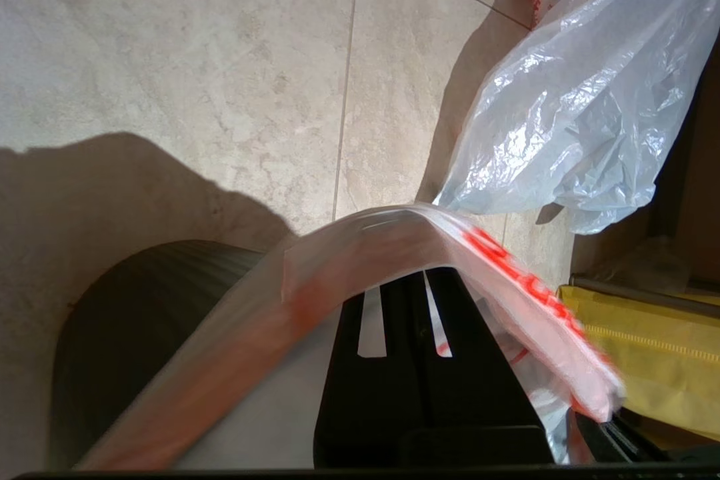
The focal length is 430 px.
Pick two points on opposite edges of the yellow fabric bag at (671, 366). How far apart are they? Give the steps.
True size ≈ 16.9 cm
Edges: (660, 420), (684, 312)
Size in pixels = √((684 - 660)² + (420 - 312)²) = 111 px
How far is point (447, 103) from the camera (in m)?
0.523
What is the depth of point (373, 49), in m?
0.445
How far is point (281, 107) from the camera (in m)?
0.396
